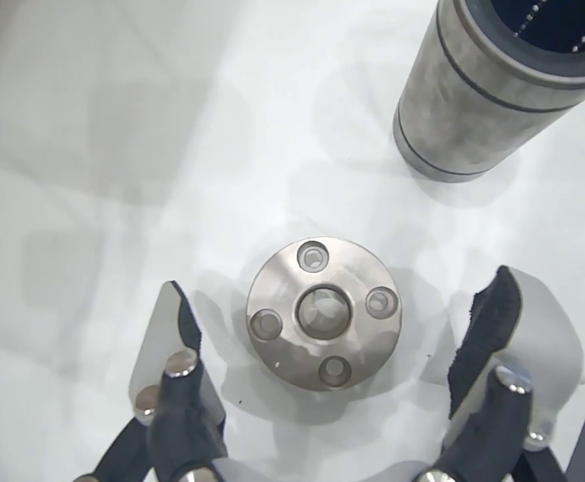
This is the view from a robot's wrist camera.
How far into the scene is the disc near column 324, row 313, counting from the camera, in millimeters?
The camera is separated from the disc near column 324, row 313 by 120 mm.

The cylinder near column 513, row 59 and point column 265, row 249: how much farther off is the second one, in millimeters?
Point column 265, row 249 is farther from the camera than the cylinder near column 513, row 59 by 72 mm.

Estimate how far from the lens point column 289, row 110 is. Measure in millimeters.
The camera is separated from point column 289, row 110 by 149 mm.

